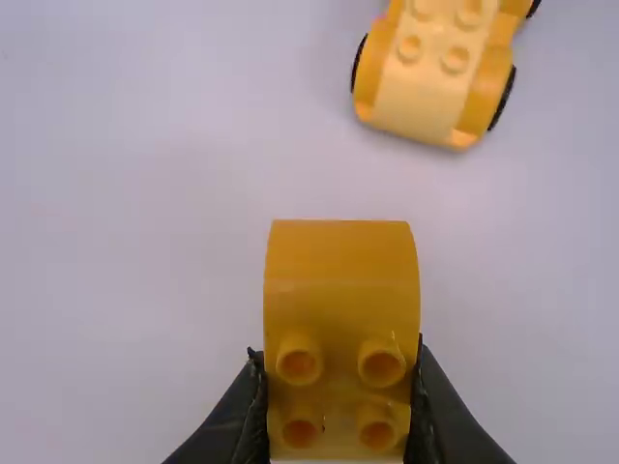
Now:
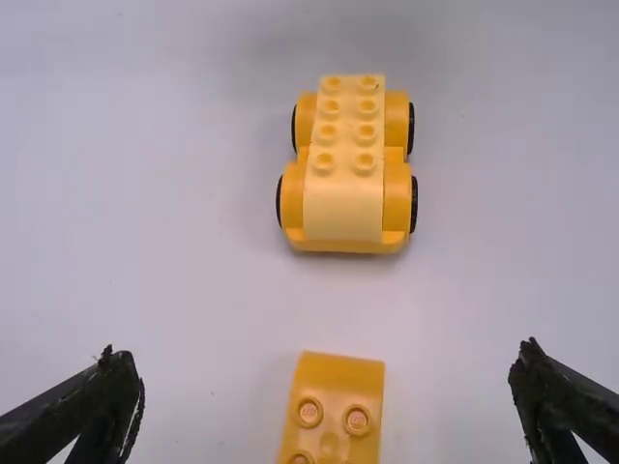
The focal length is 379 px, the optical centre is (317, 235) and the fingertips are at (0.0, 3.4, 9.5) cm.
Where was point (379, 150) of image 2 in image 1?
[481, 38]
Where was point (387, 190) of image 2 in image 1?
[473, 91]
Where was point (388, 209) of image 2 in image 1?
[468, 110]
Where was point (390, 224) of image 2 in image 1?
[465, 125]
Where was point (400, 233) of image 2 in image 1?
[473, 137]
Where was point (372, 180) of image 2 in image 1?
[459, 80]
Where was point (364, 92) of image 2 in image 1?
out of view
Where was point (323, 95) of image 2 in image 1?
out of view
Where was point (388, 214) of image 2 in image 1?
[466, 116]
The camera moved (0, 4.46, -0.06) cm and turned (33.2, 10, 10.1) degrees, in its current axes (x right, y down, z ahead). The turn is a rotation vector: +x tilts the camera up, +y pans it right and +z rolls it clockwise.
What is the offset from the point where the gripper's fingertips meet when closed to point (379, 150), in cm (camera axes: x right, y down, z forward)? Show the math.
In image 1: (481, 38)
Lens distortion: small
Without the rotation = (481, 38) rotated by (-33.2, -10, -10.1) degrees = (379, 260)
Shift in y = 260 - 150 = 110 px
Pixels from centre = 260 - 235 = 25 px
Depth = (focal length * move down - pixels from centre * move ahead) / shift = (379 * 4.46 - 25 * (-0.06)) / 110 = (1690.34 - (-1.5)) / 110 = 1691.84 / 110 = 15.4 cm
Right of the camera = (x - centre x) * depth / focal length = (379 - 317) * 15.4 / 379 = 2.5 cm
Down from the camera = (y - centre y) * depth / focal length = (150 - 235) * 15.4 / 379 = -3.5 cm
Offset = (right, down, depth) - fingertips = (2.5, -3.5, 15.4) - (0.0, 3.4, 9.5) = (2.5, -6.9, 5.9) cm
Is that point where the fingertips would close? no
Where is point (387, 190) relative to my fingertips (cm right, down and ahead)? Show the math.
In image 1: (473, 91)
Lens distortion: small
Without the rotation = (473, 91) rotated by (-33.2, -10, -10.1) degrees = (387, 302)
Shift in y = 302 - 190 = 112 px
Pixels from centre = 302 - 235 = 67 px
Depth = (focal length * move down - pixels from centre * move ahead) / shift = (379 * 4.46 - 67 * (-0.06)) / 112 = (1690.34 - (-4.02)) / 112 = 1694.36 / 112 = 15.1 cm
Right of the camera = (x - centre x) * depth / focal length = (387 - 317) * 15.1 / 379 = 2.8 cm
Down from the camera = (y - centre y) * depth / focal length = (190 - 235) * 15.1 / 379 = -1.8 cm
Offset = (right, down, depth) - fingertips = (2.8, -1.8, 15.1) - (0.0, 3.4, 9.5) = (2.8, -5.2, 5.6) cm
Is that point where the fingertips would close? no
